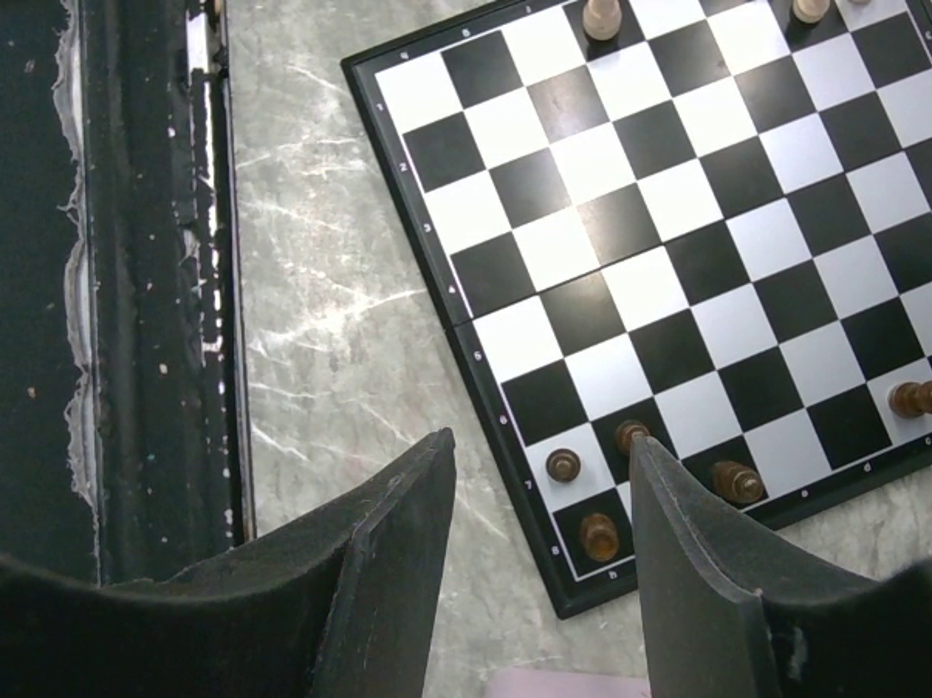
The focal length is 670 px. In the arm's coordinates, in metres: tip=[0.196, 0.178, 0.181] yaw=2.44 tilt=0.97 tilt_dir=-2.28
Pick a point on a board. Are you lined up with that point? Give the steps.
Board: pixel (723, 236)
Where the gripper would land if lowered straight down: (548, 442)
Offset right in the image ~ 0.082 m
Offset up in the image ~ 0.097 m
Image right, in the arm's axes = (cos(yaw), sin(yaw)) = (cos(2.44), sin(2.44)) = (-0.764, 0.645)
Image up, in the arm's axes = (-sin(yaw), cos(yaw)) = (-0.645, -0.764)
Move = offset right * image right + offset up * image up = 0.082 * (-0.764, 0.645) + 0.097 * (-0.645, -0.764) = (-0.125, -0.021) m
Target = tip + move = (0.196, 0.178) + (-0.125, -0.021) = (0.071, 0.157) m
Distance to move = sqrt((-0.125)**2 + (-0.021)**2) = 0.127 m
Lined up (within 0.02 m)? 0.127 >= 0.02, so no
